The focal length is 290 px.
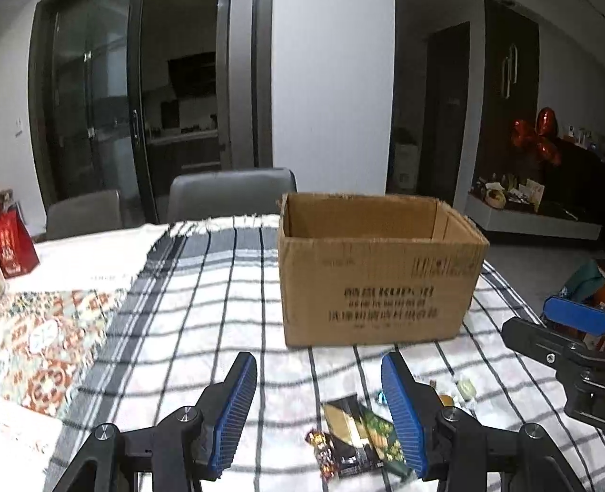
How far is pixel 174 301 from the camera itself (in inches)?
17.25

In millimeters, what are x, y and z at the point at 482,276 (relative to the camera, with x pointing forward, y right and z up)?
(485, 346, -51)

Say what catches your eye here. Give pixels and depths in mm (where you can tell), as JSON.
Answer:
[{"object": "red bag", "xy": [11, 241]}, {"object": "packets", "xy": [361, 432], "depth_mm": 224}, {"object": "checked cloth", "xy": [227, 303], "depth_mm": 432}, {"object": "patterned runner", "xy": [37, 332]}, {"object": "open cardboard box", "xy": [380, 275], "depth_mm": 292}]

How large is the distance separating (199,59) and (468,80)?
292.0 centimetres

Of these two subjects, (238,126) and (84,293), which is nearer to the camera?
(84,293)

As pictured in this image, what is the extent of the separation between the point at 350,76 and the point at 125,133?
1.242 m

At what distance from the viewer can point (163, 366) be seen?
12.48 inches

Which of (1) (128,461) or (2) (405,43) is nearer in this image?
(1) (128,461)

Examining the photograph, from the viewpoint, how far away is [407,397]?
8.3 centimetres

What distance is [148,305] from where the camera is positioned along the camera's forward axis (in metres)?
0.430

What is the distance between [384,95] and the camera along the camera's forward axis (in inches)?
50.59

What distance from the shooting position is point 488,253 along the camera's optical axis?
209.2 centimetres

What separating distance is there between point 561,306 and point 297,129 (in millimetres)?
1378

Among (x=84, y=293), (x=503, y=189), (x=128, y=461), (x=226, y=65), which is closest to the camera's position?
(x=128, y=461)

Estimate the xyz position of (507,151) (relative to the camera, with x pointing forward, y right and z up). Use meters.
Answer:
(2.068, 1.801, 0.918)

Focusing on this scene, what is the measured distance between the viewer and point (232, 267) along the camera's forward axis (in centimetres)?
52.9

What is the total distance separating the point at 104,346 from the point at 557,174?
336.4 cm

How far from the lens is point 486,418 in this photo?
23.2 cm
